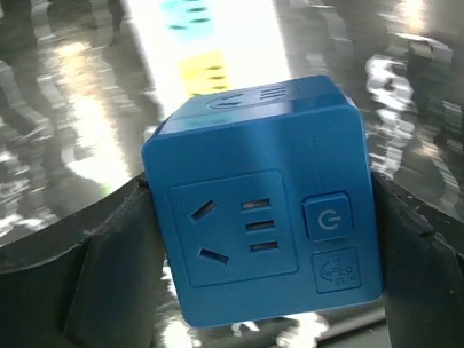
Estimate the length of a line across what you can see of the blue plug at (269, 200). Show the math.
Real span ≈ 5.7 cm
Opposite edges: (160, 219), (371, 184)
Span in pixels = √((371 − 160)² + (219 − 184)²) = 214 px
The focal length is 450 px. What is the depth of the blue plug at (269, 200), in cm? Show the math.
Distance = focal length × real span ÷ span in pixels = 450 × 5.7 ÷ 214 = 12.0 cm
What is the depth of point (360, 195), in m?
0.119
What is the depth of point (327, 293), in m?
0.125
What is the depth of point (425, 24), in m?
0.326
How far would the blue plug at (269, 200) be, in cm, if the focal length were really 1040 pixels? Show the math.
Distance = focal length × real span ÷ span in pixels = 1040 × 5.7 ÷ 214 = 27.7 cm
